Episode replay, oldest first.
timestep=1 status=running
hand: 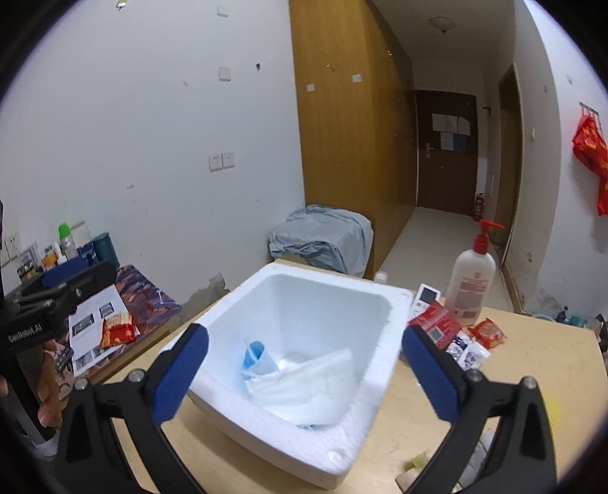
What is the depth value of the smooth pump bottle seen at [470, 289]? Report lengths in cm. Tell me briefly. About 31.6 cm.
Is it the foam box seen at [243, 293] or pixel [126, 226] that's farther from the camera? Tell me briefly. Pixel [126, 226] is farther.
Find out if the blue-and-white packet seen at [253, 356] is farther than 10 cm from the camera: yes
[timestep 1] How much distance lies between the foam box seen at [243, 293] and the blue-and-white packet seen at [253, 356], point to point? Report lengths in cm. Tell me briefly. Straight line: 6.8 cm.
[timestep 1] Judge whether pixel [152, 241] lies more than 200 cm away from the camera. no
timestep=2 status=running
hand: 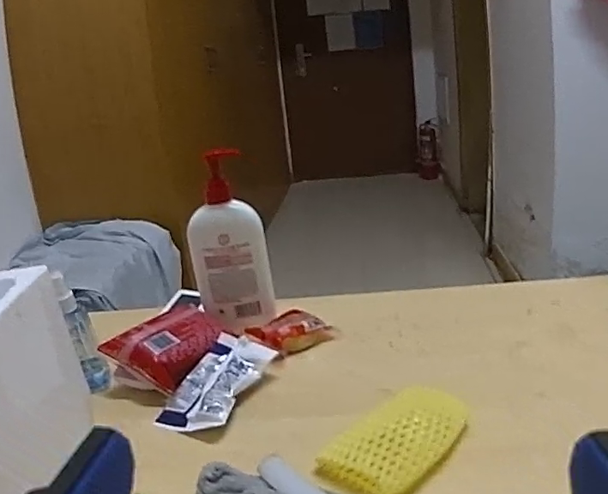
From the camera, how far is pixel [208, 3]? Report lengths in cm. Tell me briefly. Around 222.6 cm.
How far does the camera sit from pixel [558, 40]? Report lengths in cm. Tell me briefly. Pixel [558, 40] sits about 136.2 cm away.
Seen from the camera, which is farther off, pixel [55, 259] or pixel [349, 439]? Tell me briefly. Pixel [55, 259] is deeper.
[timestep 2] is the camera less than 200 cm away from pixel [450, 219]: no
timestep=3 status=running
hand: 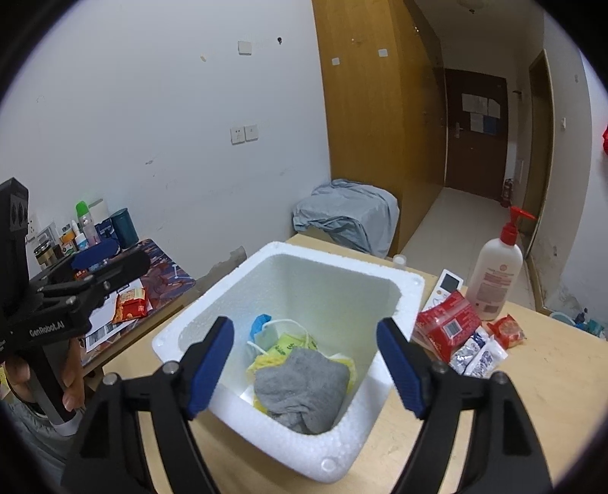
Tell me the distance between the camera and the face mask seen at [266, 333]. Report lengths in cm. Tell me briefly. Maybe 22.9 cm.
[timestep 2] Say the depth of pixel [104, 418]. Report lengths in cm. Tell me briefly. It's roughly 45.1 cm from the lens.
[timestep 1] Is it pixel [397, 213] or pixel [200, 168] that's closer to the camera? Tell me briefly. Closer: pixel [200, 168]
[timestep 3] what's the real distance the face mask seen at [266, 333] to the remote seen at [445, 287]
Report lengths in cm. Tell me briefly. That's roughly 32.5 cm.
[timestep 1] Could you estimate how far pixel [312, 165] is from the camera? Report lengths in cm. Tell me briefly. The depth is 168.4 cm.
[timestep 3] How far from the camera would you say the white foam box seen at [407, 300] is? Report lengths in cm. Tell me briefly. About 16.8 cm.
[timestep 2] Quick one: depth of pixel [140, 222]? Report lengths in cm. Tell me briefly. I'd say 181.7 cm.
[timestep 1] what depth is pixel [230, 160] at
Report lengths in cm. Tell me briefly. 116.2 cm or so.
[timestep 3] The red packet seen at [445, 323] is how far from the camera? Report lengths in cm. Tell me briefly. 26.3 cm, roughly.
